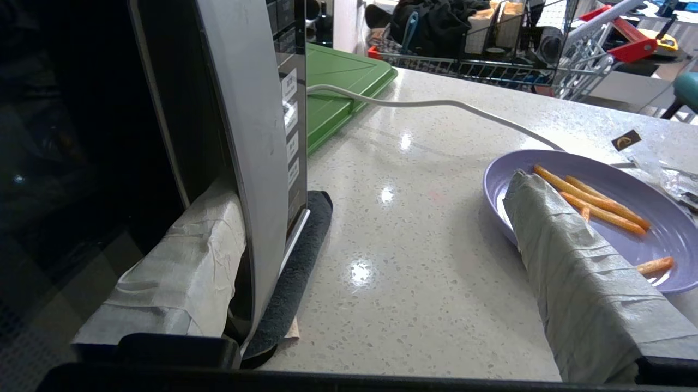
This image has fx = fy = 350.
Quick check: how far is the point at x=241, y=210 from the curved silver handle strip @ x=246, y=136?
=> The distance from the point at x=241, y=210 to the curved silver handle strip @ x=246, y=136 is 0.9 inches.
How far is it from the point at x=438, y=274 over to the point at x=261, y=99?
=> The 3D distance between the point at x=438, y=274 and the point at x=261, y=99 comes to 8.7 inches.
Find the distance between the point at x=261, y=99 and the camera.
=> From the lens, the point at x=261, y=99 is about 4.6 inches away.
